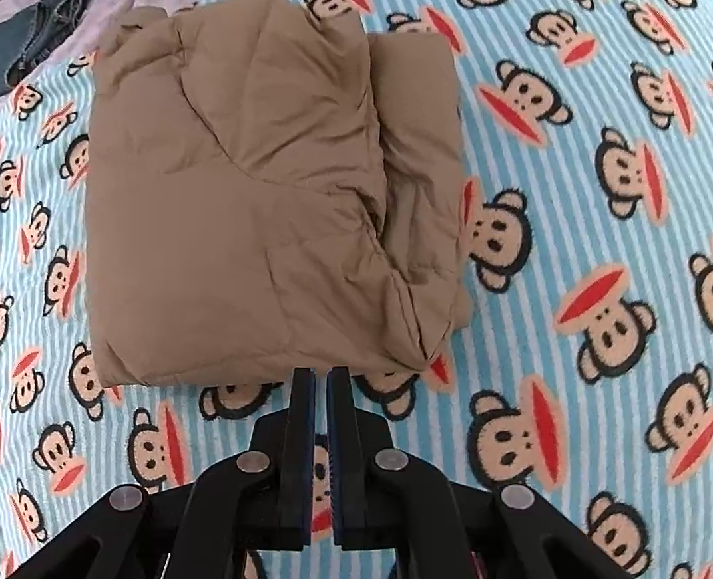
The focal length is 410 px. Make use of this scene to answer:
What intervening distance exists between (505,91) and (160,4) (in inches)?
19.65

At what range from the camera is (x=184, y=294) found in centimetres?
21.5

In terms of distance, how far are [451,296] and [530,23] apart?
0.30m

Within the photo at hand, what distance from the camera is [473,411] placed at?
0.837 ft

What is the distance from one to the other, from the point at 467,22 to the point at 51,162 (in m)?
0.51

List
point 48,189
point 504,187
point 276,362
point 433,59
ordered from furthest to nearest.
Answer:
point 48,189 > point 504,187 > point 433,59 > point 276,362

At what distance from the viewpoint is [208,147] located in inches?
9.04

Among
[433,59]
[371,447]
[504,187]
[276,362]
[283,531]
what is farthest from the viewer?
[504,187]

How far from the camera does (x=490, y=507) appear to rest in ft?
0.23

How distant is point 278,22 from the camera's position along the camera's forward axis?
218 mm

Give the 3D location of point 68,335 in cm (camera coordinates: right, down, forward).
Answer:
(-29.4, 5.0, 34.3)

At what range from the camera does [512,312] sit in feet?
0.88

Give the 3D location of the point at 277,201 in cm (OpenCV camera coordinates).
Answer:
(-4.3, -4.8, 21.7)

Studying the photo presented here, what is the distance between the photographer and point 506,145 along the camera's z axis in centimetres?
29.7

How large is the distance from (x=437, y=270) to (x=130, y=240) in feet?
0.63

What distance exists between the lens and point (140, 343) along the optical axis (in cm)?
22.3

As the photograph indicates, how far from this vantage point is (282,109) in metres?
0.23

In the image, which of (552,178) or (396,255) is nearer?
(396,255)

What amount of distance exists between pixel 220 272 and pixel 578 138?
0.29 metres

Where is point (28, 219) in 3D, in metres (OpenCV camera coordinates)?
(-0.416, -0.088, 0.395)

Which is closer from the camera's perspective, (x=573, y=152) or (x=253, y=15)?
(x=253, y=15)

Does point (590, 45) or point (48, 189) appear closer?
point (590, 45)

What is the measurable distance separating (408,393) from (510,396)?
6.9 cm
